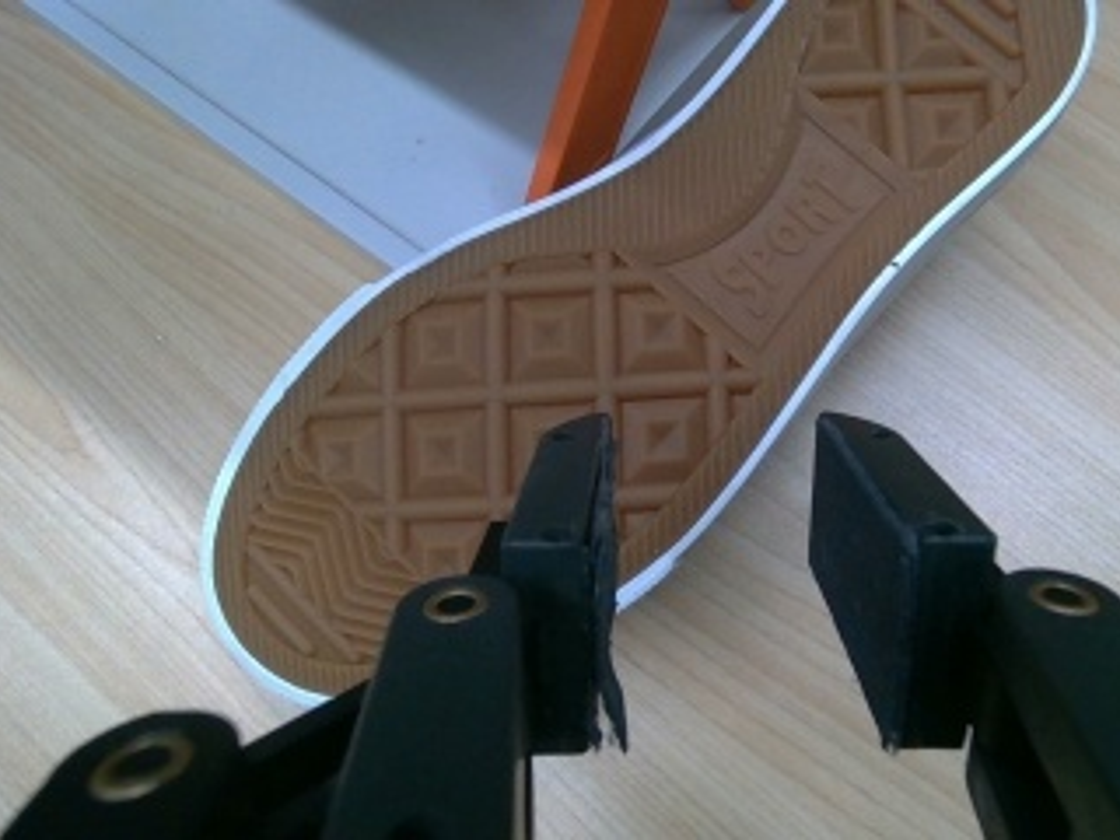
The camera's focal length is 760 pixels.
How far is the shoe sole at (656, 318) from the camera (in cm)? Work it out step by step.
Real size ≈ 7.1 cm
Opposite edges: (568, 194), (756, 460)
Apparent size = √((756 − 568)² + (460 − 194)²) = 326 px
Distance from the camera = focal length × real size ÷ apparent size = 760 × 7.1 ÷ 326 = 16.6 cm
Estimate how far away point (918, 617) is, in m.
0.07
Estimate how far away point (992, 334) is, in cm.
22.8
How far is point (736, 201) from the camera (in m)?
0.17
